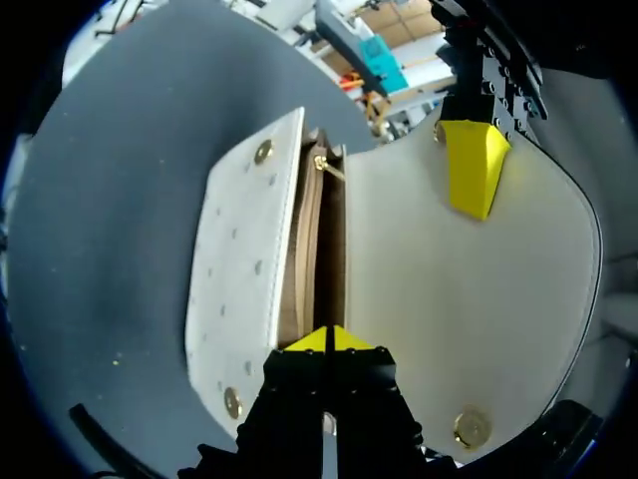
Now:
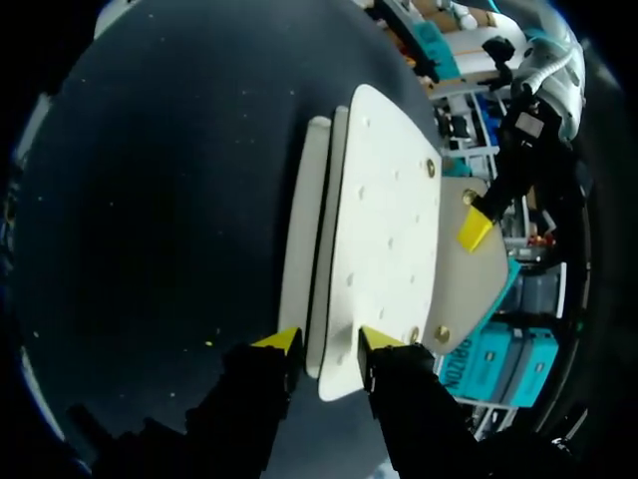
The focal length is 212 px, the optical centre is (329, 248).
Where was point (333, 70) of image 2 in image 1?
[213, 120]
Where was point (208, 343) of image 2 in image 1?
[116, 362]
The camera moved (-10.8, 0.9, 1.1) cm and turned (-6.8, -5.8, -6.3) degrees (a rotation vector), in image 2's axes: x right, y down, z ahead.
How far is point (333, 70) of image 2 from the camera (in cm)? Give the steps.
Same point in image 1: (213, 120)
Lens distortion: too large to triangulate
Estimated depth ~ 17.6 cm
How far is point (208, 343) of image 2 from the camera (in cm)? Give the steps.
Same point in image 1: (116, 362)
Lens distortion: too large to triangulate
Estimated depth ~ 10.2 cm
